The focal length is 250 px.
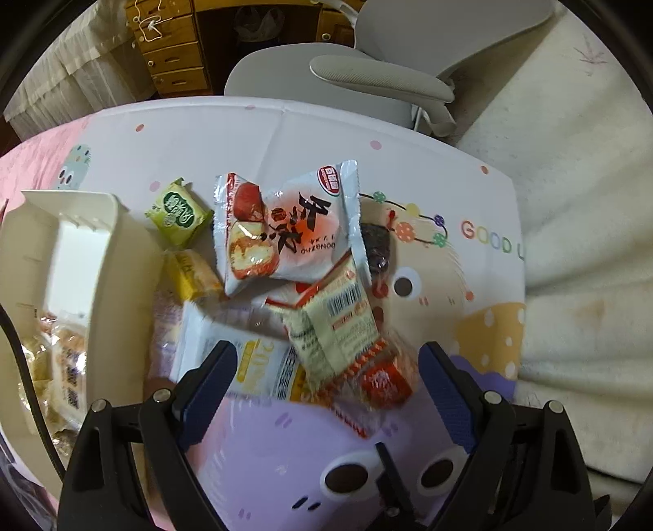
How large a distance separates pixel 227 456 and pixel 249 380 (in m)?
0.099

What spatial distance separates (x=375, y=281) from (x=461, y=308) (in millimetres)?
94

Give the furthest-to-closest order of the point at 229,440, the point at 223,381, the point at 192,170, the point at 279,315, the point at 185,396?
the point at 192,170
the point at 229,440
the point at 279,315
the point at 223,381
the point at 185,396

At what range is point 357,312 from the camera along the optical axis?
0.166 m

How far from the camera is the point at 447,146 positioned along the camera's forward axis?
0.844ft

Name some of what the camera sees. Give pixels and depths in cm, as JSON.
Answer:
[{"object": "rigid cream bin", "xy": [114, 253], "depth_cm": 11.2}, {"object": "cream barcode packet", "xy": [335, 327], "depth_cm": 15.7}]

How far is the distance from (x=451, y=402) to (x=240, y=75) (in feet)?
2.507

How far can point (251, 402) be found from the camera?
0.181 m

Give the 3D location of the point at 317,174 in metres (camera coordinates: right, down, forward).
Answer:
(-0.006, -0.072, 0.167)

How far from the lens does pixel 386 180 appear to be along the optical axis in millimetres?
233

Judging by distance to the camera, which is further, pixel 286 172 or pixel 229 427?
pixel 286 172

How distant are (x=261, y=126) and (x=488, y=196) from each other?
0.912 ft

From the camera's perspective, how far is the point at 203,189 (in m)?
0.207

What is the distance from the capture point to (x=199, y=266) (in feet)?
0.548

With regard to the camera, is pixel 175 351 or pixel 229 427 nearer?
pixel 175 351

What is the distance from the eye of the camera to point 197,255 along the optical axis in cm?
17.3

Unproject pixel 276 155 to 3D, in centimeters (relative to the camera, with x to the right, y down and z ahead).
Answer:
(-4.7, -11.9, 22.3)

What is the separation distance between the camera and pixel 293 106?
238 mm
